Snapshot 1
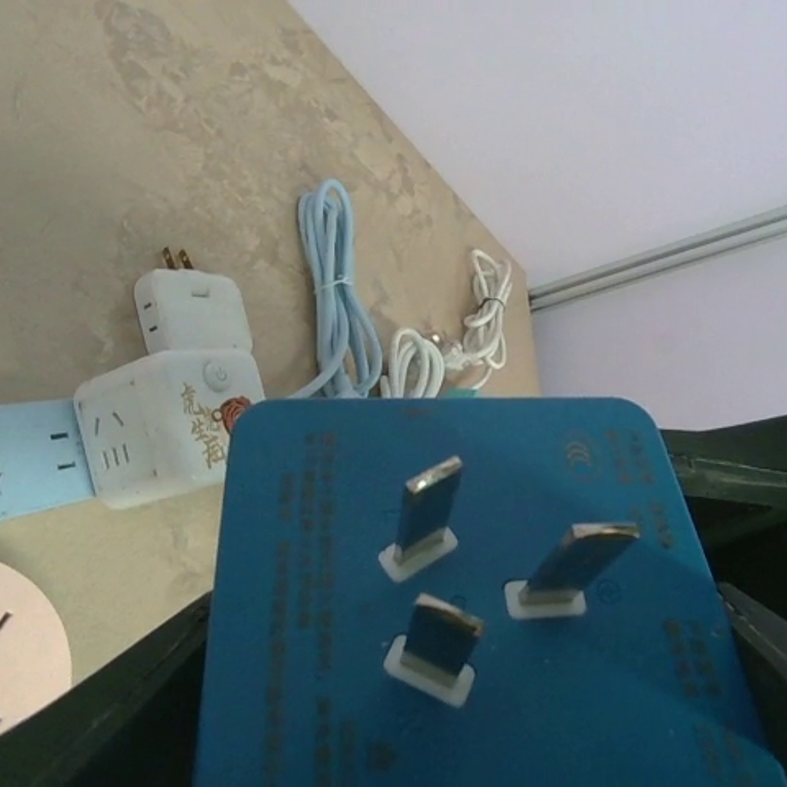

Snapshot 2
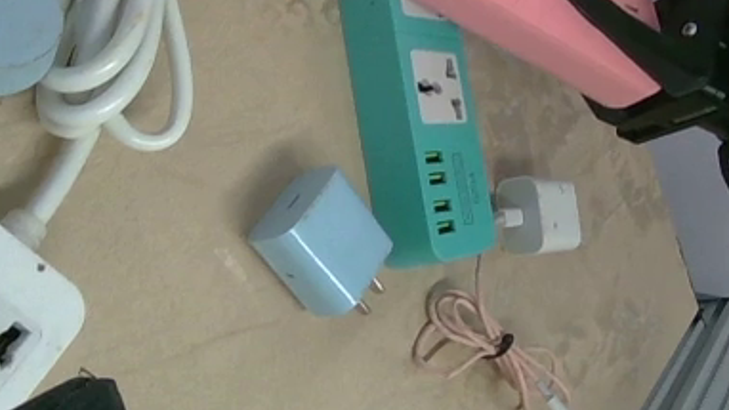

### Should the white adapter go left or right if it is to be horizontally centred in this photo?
left

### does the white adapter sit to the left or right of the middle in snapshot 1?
left

